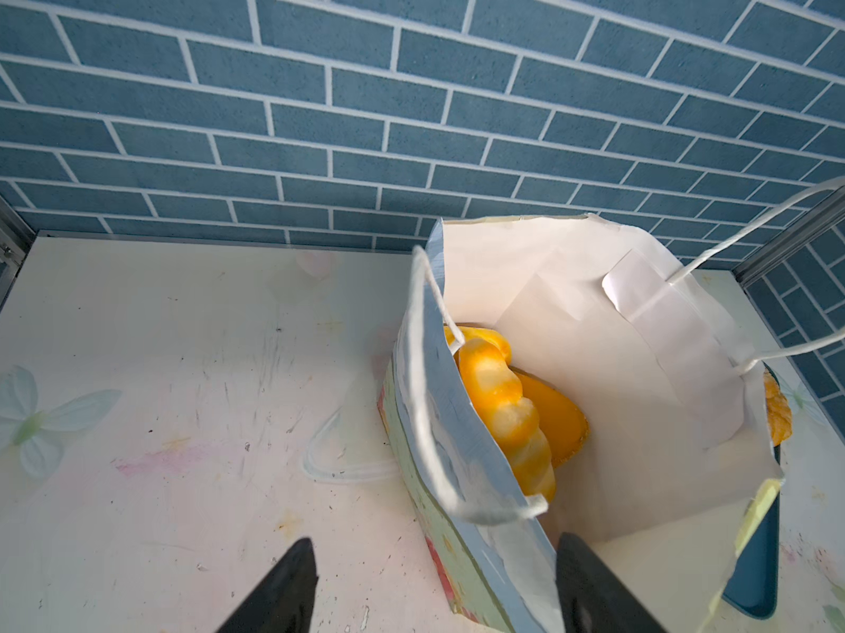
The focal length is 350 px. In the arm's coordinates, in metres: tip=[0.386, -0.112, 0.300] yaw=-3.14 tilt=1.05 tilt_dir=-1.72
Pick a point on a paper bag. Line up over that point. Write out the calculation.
Paper bag: at (655, 329)
Spot straight below the gripper: (353, 577)
Offset right in the image ~ 0.158 m
Offset up in the image ~ 0.121 m
Image right, in the arm's axes = (cos(yaw), sin(yaw)) = (cos(-3.14), sin(-3.14)) = (-1.000, -0.002)
Image up, in the arm's axes = (-sin(yaw), cos(yaw)) = (0.002, -1.000)
Move = offset right * image right + offset up * image up = 0.158 * (-1.000, -0.002) + 0.121 * (0.002, -1.000) = (-0.158, -0.121) m
Target = tip + move = (0.386, -0.112) + (-0.158, -0.121) = (0.228, -0.233) m
Length of the move = sqrt((-0.158)**2 + (-0.121)**2) = 0.199 m
Already lined up (within 0.02 m)? 0.199 >= 0.02, so no
